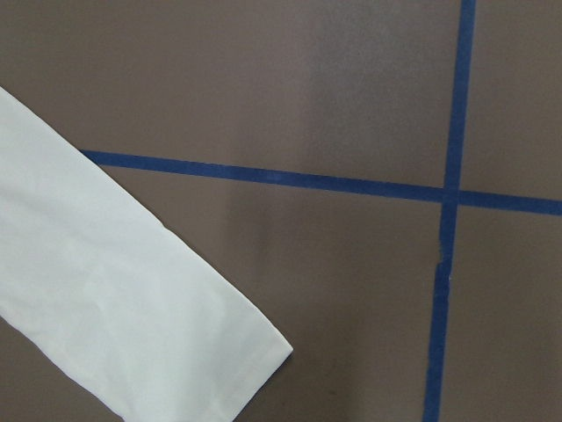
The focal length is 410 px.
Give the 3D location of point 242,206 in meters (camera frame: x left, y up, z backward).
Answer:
(0.028, 0.003, -0.290)

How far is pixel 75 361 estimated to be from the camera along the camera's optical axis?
0.29 m

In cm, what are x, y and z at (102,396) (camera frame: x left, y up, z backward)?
(12.7, -13.2, -28.6)

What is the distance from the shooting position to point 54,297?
0.981 feet

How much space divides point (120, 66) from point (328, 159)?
0.18 metres

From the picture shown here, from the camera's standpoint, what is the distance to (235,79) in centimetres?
30.3

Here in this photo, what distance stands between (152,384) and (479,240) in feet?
0.80

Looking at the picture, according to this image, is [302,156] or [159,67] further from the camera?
[159,67]

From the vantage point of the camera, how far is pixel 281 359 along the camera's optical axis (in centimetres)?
27.4

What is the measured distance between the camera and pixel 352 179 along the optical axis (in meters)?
0.28

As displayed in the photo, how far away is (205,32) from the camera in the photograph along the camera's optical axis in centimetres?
31.1

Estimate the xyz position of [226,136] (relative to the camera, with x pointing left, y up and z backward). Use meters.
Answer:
(0.041, 0.054, -0.298)

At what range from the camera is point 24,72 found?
326 mm

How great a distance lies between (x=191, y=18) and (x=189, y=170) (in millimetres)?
120

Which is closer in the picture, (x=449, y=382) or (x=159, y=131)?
(x=449, y=382)

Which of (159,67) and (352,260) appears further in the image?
(159,67)

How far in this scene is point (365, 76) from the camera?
290mm

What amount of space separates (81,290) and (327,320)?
0.589 ft

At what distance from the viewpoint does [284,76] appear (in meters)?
0.30

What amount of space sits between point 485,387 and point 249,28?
0.30 meters

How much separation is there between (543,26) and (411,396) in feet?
0.87
